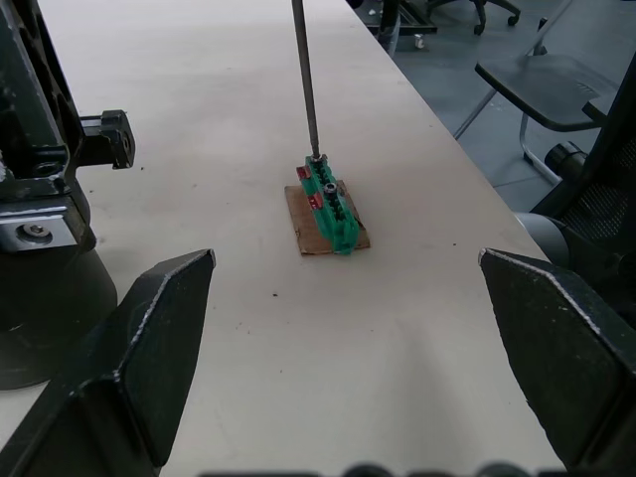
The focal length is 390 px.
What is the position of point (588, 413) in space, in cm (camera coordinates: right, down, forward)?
(4.4, 2.9, 6.3)

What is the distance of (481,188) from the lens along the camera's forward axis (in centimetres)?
18.5

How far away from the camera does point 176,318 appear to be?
76 mm

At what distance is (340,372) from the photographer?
0.406 ft

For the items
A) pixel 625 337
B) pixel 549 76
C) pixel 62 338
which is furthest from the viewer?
pixel 549 76

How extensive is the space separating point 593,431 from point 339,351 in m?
0.08

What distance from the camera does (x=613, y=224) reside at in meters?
0.46

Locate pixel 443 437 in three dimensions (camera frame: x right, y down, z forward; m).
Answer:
(0.037, 0.058, 0.112)

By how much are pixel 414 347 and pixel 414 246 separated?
4.5 centimetres

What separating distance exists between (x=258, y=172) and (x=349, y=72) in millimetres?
123

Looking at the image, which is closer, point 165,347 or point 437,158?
point 165,347

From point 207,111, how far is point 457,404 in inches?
7.64

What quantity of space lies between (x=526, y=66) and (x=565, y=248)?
0.98m

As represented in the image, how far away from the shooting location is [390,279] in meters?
0.15

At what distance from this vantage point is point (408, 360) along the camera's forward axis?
12.7cm

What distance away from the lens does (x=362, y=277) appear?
5.86 inches

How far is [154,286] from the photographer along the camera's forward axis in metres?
0.07

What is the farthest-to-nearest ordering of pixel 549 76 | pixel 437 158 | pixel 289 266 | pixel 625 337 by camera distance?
1. pixel 549 76
2. pixel 437 158
3. pixel 289 266
4. pixel 625 337

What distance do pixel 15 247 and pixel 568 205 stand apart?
0.60 meters

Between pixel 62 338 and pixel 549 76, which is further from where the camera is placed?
pixel 549 76

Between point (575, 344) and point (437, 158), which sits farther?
point (437, 158)

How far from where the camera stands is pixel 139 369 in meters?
0.06

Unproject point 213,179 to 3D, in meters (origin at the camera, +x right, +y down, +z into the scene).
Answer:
(-0.049, -0.027, 0.184)
